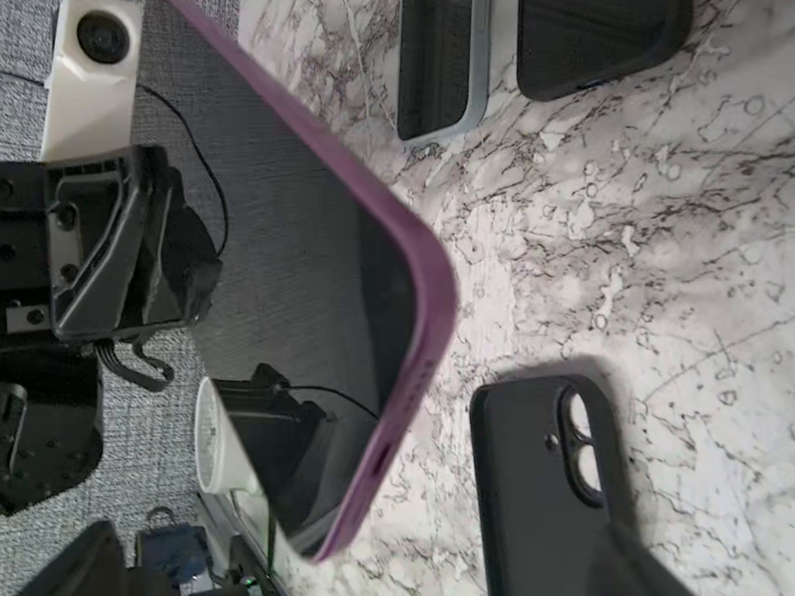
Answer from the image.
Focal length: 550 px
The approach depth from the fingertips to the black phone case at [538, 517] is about 9.1 cm.
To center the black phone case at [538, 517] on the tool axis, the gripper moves 7.6 cm right and 10.7 cm down.
